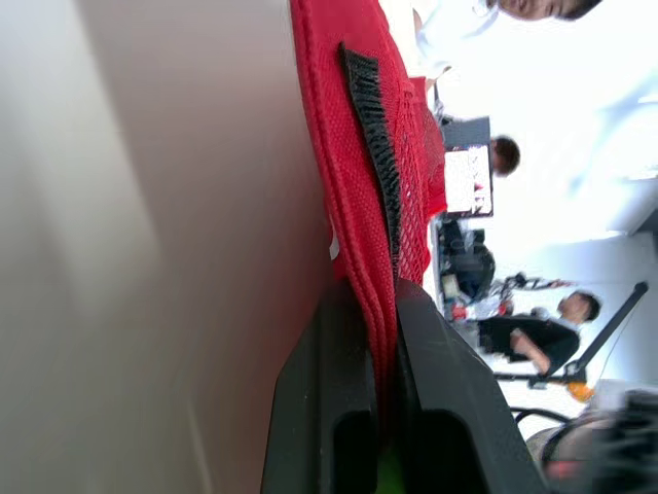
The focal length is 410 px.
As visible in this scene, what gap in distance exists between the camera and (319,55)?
6.8 centimetres

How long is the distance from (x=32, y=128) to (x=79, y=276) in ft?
0.09

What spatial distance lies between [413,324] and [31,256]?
0.07 metres

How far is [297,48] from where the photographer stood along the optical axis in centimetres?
6.8

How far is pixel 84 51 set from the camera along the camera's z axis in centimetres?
8.0

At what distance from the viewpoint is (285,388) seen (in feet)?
0.20

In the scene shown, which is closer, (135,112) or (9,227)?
(9,227)

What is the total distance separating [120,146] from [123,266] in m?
0.03

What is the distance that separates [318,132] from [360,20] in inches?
1.39

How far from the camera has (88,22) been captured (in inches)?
3.18

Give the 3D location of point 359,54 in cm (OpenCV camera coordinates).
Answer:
(0.5, -4.0, 8.1)

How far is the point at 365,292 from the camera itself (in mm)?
66

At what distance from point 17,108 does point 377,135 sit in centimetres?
6.4

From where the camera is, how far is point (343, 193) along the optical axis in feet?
0.22

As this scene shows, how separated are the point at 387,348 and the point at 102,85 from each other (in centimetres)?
7.7

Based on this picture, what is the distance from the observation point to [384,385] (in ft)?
0.22

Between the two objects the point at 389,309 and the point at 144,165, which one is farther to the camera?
the point at 144,165

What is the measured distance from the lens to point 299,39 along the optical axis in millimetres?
68

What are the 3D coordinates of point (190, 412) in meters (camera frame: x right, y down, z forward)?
(-0.030, 0.034, 0.085)

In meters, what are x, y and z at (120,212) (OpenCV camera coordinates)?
(-0.044, -0.008, 0.082)

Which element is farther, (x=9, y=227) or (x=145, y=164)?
(x=145, y=164)
